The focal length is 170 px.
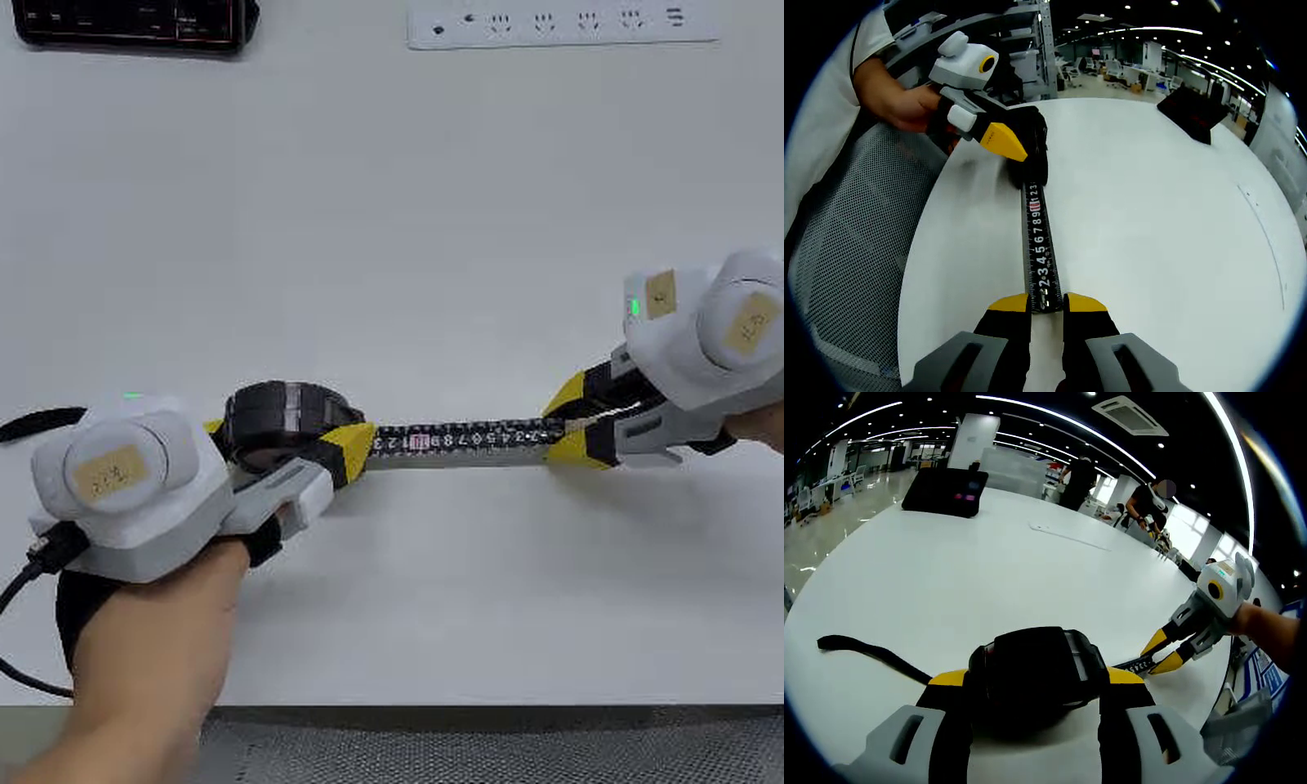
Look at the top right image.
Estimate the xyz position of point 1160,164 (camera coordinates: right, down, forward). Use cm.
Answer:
(17.8, -6.8, 22.6)

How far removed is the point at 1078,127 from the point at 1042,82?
2.812 ft

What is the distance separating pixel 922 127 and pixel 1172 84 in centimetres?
558.0

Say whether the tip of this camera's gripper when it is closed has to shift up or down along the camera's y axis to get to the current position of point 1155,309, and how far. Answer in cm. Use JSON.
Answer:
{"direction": "down", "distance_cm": 2.7}

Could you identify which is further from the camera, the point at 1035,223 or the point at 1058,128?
the point at 1058,128

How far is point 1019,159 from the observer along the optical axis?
171 millimetres

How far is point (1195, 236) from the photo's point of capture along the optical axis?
5.71 inches

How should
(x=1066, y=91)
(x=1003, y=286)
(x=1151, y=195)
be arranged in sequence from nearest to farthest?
(x=1003, y=286), (x=1151, y=195), (x=1066, y=91)

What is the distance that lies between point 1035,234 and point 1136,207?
118 mm

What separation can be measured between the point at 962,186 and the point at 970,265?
12.5cm

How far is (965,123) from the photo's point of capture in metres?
0.150

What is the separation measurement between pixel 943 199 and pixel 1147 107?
23.59 inches

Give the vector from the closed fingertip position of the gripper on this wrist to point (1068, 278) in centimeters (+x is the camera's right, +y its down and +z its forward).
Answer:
(1.3, -0.1, 1.2)

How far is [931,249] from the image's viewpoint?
0.163 m

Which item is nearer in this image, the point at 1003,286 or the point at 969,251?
the point at 1003,286

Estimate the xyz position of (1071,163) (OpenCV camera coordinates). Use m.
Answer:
(0.033, -0.063, 0.237)

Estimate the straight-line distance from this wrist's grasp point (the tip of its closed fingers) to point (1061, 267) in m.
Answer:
0.023

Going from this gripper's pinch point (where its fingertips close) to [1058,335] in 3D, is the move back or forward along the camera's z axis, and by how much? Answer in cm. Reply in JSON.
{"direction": "back", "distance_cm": 1.9}

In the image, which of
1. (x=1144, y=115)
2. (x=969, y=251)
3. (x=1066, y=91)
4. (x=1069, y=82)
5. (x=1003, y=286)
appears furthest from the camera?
(x=1069, y=82)

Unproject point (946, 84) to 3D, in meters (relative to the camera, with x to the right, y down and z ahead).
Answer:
(-0.124, -0.150, 0.143)

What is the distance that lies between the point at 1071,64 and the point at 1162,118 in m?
5.203

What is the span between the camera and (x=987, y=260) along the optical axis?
15.3cm

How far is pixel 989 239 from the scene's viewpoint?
16.8 cm

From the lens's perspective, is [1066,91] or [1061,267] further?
[1066,91]

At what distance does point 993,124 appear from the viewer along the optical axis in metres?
0.152

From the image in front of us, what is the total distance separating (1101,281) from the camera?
0.133 meters

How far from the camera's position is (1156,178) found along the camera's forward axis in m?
0.207
